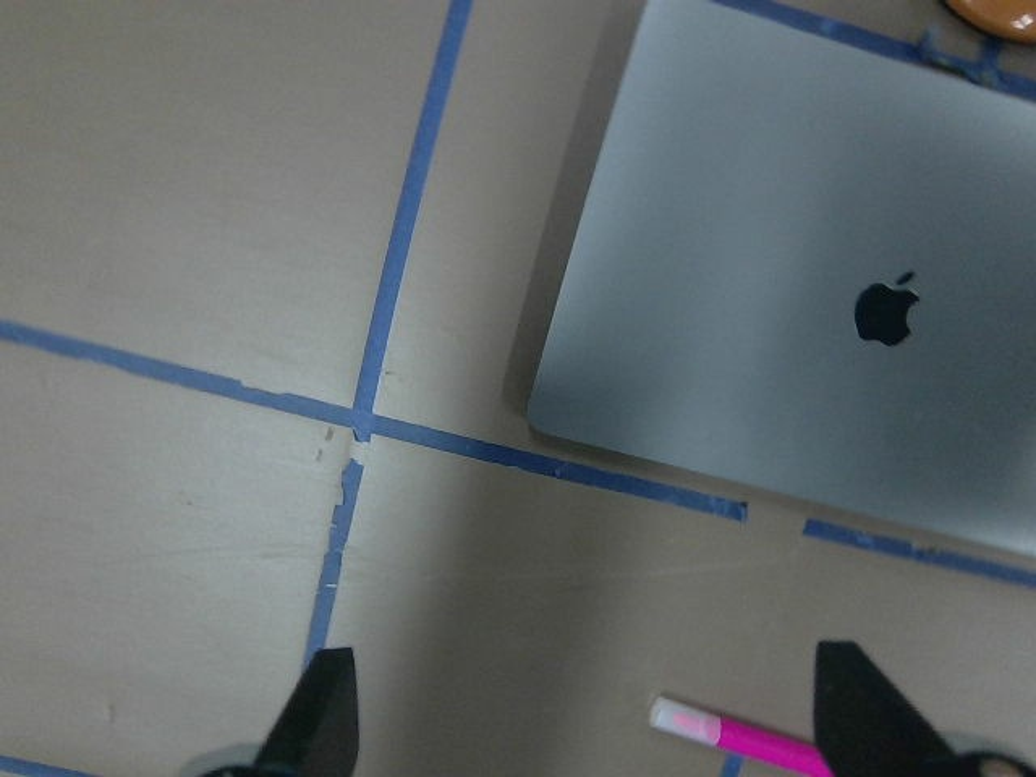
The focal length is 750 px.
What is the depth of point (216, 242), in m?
0.37
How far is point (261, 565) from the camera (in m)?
0.40
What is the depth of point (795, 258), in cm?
36.3
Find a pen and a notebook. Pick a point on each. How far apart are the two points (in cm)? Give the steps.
Pen: pixel (737, 737), depth ~ 40.9 cm
Notebook: pixel (810, 275), depth ~ 36.4 cm
Difference across the image ~ 24.6 cm
Depth difference = 40.9 - 36.4 = 4.5 cm
Straight-line distance = sqrt(difference across the image**2 + depth difference**2) = sqrt(24.6**2 + 4.5**2) = 25.0 cm
